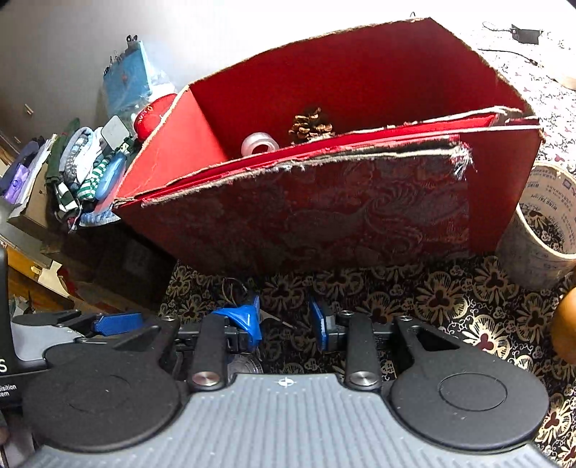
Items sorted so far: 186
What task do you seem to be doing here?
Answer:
Putting items into an open box
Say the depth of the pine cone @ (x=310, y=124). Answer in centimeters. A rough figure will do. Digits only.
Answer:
27
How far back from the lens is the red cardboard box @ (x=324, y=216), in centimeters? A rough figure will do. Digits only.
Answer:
15
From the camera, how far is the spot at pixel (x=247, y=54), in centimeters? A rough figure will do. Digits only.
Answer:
58
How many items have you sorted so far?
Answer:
186 items
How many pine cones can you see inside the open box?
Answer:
There is one pine cone in the box.
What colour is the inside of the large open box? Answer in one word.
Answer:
Red
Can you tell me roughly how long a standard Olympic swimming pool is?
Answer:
50 metres
